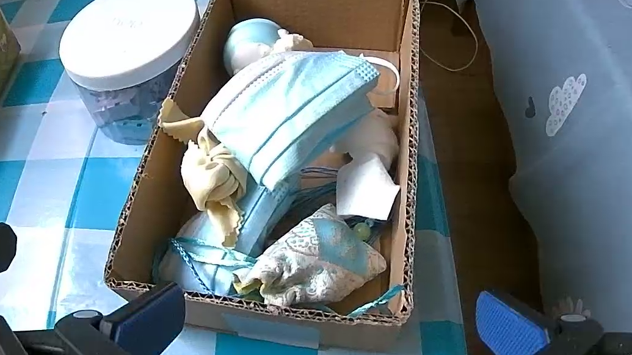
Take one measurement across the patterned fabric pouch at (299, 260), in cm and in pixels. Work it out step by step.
Physical size ≈ 4.0 cm
Edge pixels: (281, 236), (333, 302)
Size in pixels = sqrt((333 - 281)^2 + (302 - 236)^2) = 84 px
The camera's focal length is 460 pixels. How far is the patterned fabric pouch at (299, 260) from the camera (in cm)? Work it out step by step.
Distance from the camera = focal length * physical size / size in pixels = 460 * 4.0 / 84 = 21.9 cm
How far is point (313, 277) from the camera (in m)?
0.212
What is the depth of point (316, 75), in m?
0.229
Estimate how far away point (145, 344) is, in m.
0.100
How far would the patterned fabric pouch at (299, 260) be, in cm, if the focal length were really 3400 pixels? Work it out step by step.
Distance from the camera = focal length * physical size / size in pixels = 3400 * 4.0 / 84 = 161.9 cm
